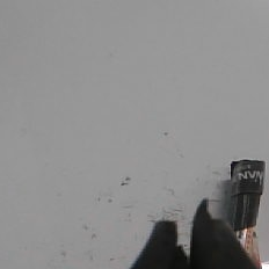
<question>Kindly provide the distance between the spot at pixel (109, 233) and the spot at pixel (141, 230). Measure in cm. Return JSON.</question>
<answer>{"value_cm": 2.0}</answer>
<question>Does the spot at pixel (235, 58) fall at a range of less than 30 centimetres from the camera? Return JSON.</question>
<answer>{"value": false}</answer>
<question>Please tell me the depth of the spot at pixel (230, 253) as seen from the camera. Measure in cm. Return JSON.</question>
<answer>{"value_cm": 9.6}</answer>
